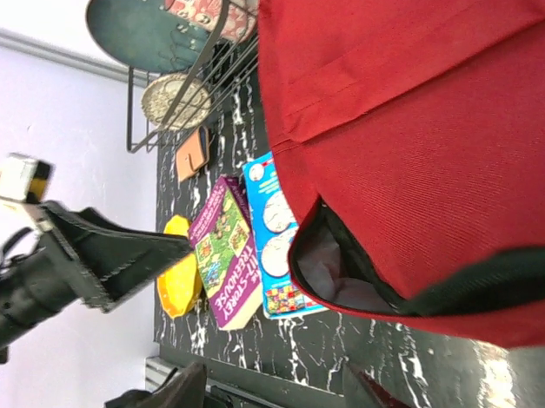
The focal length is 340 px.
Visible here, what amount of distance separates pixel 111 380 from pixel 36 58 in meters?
0.727

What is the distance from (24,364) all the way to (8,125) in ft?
1.589

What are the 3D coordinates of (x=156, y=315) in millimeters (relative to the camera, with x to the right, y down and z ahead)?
(-285, 275, 837)

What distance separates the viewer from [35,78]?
2.304 feet

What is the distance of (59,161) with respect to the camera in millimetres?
730

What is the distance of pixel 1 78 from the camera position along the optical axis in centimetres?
67.1

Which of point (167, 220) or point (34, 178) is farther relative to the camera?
point (167, 220)

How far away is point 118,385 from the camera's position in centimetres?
79.6

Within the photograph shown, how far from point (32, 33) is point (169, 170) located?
0.388m

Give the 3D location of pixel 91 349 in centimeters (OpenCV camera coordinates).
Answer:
(-40.7, 32.8, 76.2)

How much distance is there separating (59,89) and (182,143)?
0.316m

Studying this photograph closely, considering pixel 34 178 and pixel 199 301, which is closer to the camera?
pixel 34 178

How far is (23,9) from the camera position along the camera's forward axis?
2.263ft

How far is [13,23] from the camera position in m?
0.681

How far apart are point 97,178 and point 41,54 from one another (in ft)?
0.902

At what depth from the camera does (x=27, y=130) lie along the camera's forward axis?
0.697 m

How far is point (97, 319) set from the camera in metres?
0.768

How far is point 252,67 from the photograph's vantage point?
462 millimetres

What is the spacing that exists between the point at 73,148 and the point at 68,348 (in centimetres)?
43.7

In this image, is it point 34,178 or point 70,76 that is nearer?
point 34,178

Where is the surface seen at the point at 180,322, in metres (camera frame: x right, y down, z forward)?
(-0.195, 0.251, 0.718)
